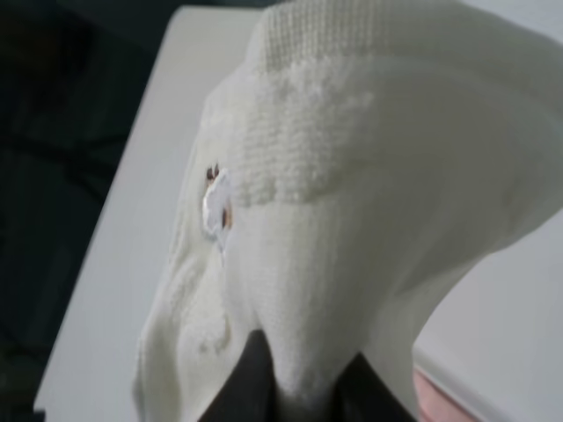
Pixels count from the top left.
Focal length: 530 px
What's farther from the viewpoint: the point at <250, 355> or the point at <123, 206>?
the point at <123, 206>
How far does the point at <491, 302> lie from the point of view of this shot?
29 cm
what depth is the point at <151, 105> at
63 cm
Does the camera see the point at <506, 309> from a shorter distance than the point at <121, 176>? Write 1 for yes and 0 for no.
1
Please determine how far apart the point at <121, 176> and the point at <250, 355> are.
60 cm
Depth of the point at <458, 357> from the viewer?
30 cm
